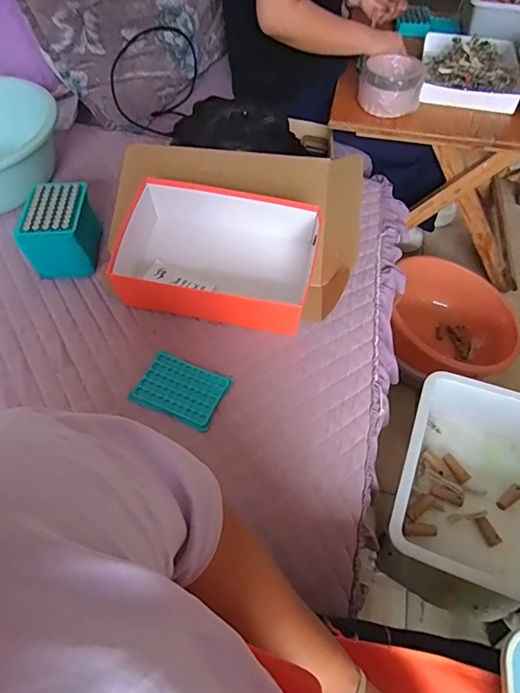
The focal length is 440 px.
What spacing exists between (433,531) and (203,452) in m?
0.381

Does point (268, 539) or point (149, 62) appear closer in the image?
point (268, 539)

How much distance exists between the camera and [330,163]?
80.3 centimetres

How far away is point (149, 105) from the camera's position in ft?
3.384

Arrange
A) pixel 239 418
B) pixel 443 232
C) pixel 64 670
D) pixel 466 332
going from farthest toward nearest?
pixel 443 232
pixel 466 332
pixel 239 418
pixel 64 670

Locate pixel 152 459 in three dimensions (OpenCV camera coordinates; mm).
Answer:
(-71, 75, 295)

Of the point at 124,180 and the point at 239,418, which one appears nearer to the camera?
the point at 239,418

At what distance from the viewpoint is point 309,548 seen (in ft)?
1.872

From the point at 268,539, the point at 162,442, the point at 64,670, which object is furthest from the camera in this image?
the point at 268,539

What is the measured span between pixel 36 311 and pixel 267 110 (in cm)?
54.9

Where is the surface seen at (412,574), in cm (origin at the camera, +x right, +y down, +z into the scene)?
(24.5, 36.5, 71.3)

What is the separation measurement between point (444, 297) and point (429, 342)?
0.127 meters

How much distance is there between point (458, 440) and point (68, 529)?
73.6 centimetres

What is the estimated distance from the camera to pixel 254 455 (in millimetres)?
616

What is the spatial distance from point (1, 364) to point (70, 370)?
0.114 meters

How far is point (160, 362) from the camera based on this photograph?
0.674 meters

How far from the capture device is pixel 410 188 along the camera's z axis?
111.7 centimetres

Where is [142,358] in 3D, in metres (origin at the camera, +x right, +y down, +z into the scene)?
(-0.181, 0.019, 0.682)

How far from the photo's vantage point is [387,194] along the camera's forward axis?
3.138ft

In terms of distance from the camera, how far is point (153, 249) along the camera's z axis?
29.81 inches

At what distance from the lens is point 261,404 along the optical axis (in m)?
0.653

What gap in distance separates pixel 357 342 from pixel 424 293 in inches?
21.41

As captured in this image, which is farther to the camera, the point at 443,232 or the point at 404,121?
the point at 443,232
